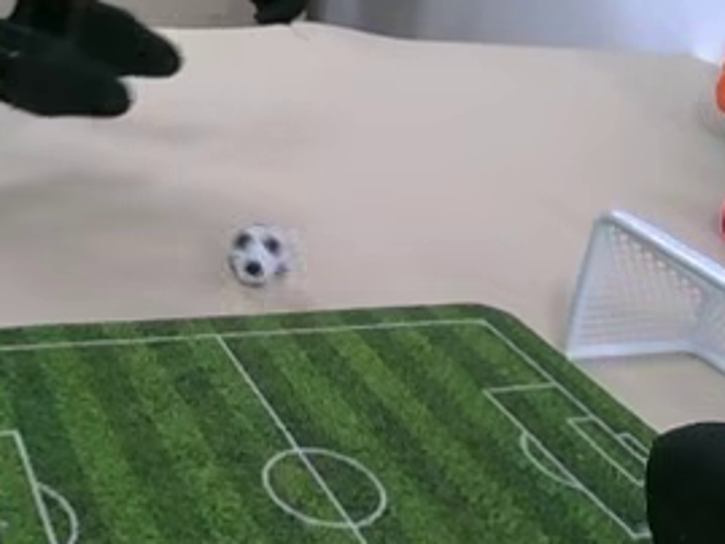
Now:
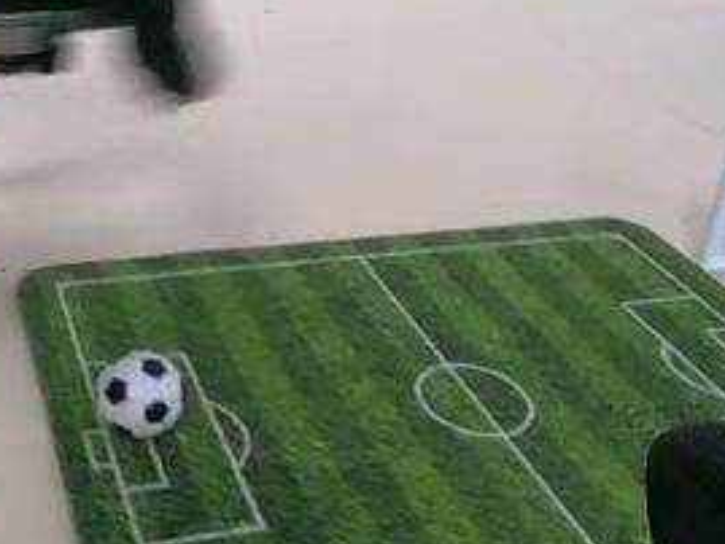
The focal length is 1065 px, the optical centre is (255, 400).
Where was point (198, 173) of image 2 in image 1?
[56, 245]
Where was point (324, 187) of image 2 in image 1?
[187, 263]
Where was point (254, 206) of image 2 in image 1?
[112, 280]
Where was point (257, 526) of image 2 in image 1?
out of view
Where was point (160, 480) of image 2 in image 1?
out of view
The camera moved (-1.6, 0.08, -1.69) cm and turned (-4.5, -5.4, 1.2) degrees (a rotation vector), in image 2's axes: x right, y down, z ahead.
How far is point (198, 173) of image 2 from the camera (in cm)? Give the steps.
Same point in image 1: (56, 245)
Lens distortion: small
With the camera's turn undone = (56, 245) rotated by (4.5, 5.4, -1.2) degrees = (152, 164)
Shift in x = 152 - 198 = -46 px
Pixels from centre = 152 - 255 = -103 px
Depth = (focal length * move right - pixels from centre * move ahead) / shift = (1065 * (-1.6) - (-103) * (-1.69)) / (-46) = (-1704 - 174.07) / (-46) = -1878.07 / (-46) = 40.8 cm
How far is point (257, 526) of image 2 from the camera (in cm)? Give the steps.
Same point in image 1: out of view, so can't triangulate
Estimated depth ~ 24.1 cm
